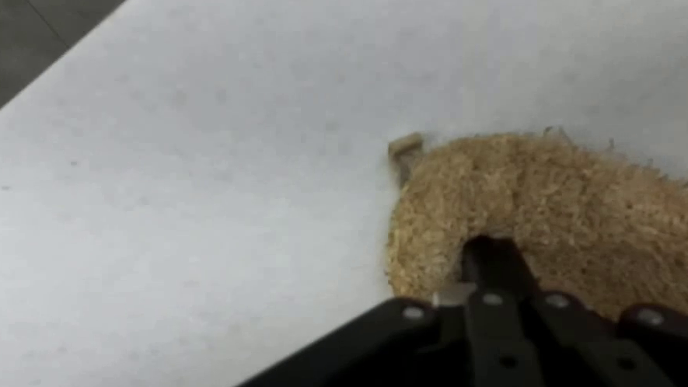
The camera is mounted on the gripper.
Given 8 cm, is pixel (230, 155) nearer the camera than that? -> no
Checking: how far is pixel (96, 123) from my camera right now in centimeters? -> 17.6
Distance of the tan cloth near (637, 219) from the lens in centimeters? -> 14.9
Tell me how far into the scene pixel (77, 306) sits, measured from the camera. (Unit: centimeters) -> 20.2
Guess how far pixel (579, 210) is from the lens. (Unit: centimeters) -> 15.2
